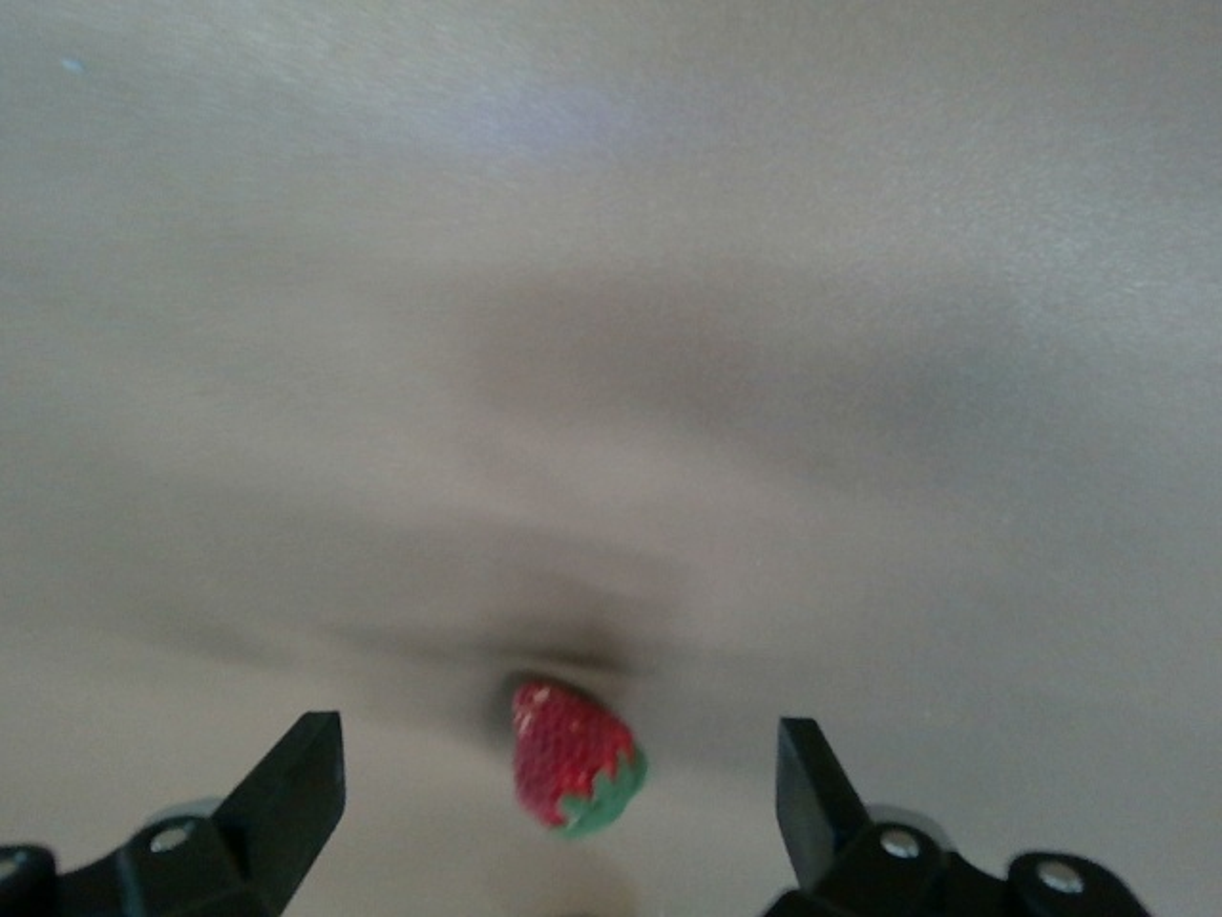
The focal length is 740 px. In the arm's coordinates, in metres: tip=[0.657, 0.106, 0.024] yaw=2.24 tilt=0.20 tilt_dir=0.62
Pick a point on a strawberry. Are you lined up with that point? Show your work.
Strawberry: pixel (579, 763)
Going straight down, the gripper lands at: (570, 695)
Error right in the image ≈ 0.002 m
Error up in the image ≈ -0.008 m
Image right, in the arm's axes = (cos(yaw), sin(yaw)) = (cos(2.24), sin(2.24)) = (-0.620, 0.784)
Image up, in the arm's axes = (-sin(yaw), cos(yaw)) = (-0.784, -0.620)
Move = error right · image right + error up · image up = 0.002 · (-0.620, 0.784) + (-0.008) · (-0.784, -0.620) = (0.005, 0.007) m
Target = tip + move = (0.657, 0.106) + (0.005, 0.007) = (0.662, 0.113) m
Distance to move = √(0.005² + 0.007²) = 0.009 m
Lined up (within 0.02 m)? 0.009 < 0.02, so yes
